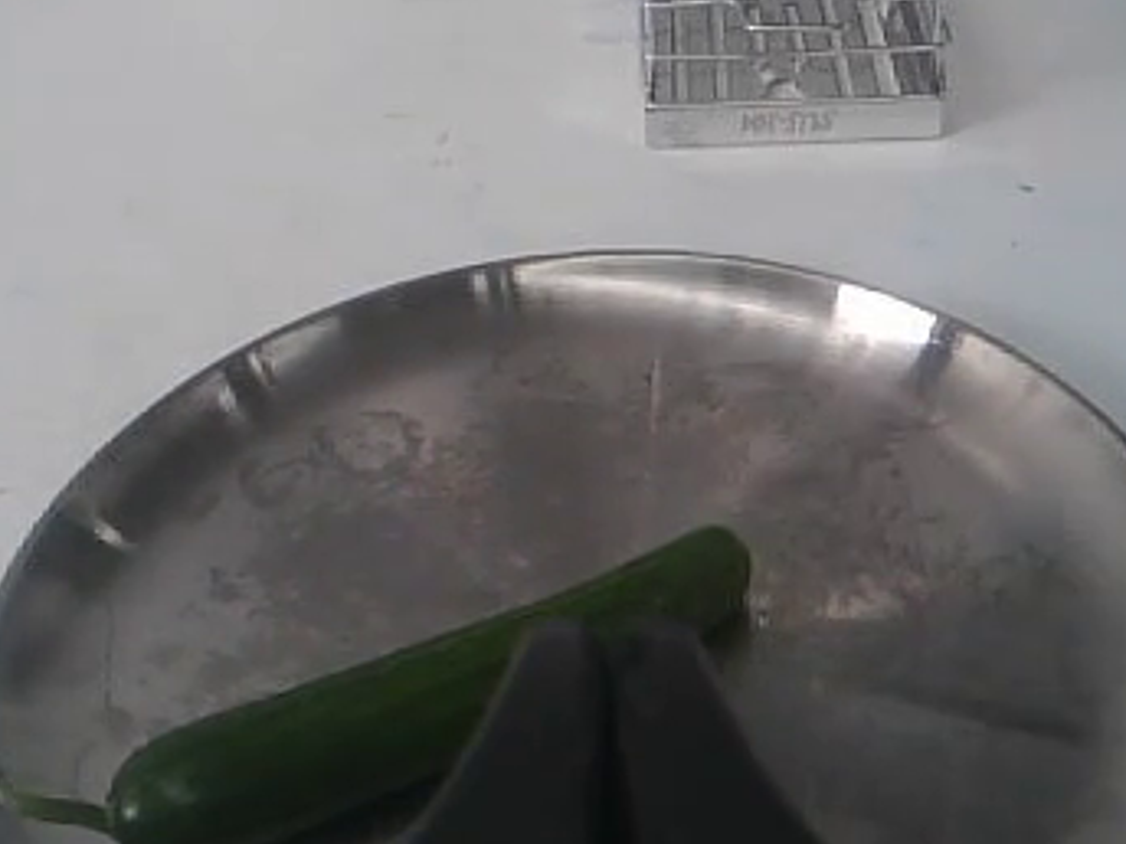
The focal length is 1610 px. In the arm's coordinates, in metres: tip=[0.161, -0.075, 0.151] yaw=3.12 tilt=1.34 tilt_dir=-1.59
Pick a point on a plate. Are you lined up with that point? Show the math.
Plate: pixel (980, 672)
Where the gripper would land if lowered vertically: below the image
Offset right in the image ≈ 0.074 m
Offset up in the image ≈ 0.150 m
Image right, in the arm's axes = (cos(yaw), sin(yaw)) = (cos(3.12), sin(3.12)) = (-1.000, 0.022)
Image up, in the arm's axes = (-sin(yaw), cos(yaw)) = (-0.022, -1.000)
Move = offset right × image right + offset up × image up = 0.074 × (-1.000, 0.022) + 0.150 × (-0.022, -1.000) = (-0.077, -0.148) m
New position = tip + move = (0.161, -0.075) + (-0.077, -0.148) = (0.084, -0.223) m
Length of the move = √((-0.077)² + (-0.148)²) = 0.167 m
Lined up (within 0.02 m)? 0.167 ≥ 0.02, so no
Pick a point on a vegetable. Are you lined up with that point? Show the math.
Vegetable: pixel (260, 770)
Where the gripper would land if lowered vertically: below the image
Offset right in the image ≈ -0.066 m
Offset up in the image ≈ 0.119 m
Image right, in the arm's axes = (cos(yaw), sin(yaw)) = (cos(3.12), sin(3.12)) = (-1.000, 0.022)
Image up, in the arm's axes = (-sin(yaw), cos(yaw)) = (-0.022, -1.000)
Move = offset right × image right + offset up × image up = -0.066 × (-1.000, 0.022) + 0.119 × (-0.022, -1.000) = (0.063, -0.120) m
New position = tip + move = (0.161, -0.075) + (0.063, -0.120) = (0.224, -0.195) m
Length of the move = √(0.063² + (-0.120)²) = 0.136 m
Lined up (within 0.02 m)? 0.136 ≥ 0.02, so no
